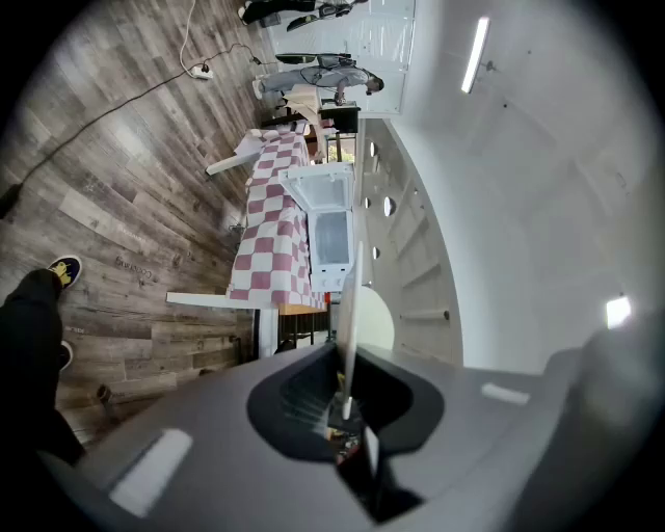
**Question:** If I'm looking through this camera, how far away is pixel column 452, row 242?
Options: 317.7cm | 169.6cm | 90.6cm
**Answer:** 169.6cm

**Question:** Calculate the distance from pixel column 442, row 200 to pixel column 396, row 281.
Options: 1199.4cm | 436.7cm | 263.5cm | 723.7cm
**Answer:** 436.7cm

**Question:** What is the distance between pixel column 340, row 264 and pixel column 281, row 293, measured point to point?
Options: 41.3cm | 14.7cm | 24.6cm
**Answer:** 41.3cm

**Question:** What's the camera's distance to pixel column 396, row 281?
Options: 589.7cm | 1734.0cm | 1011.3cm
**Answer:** 589.7cm

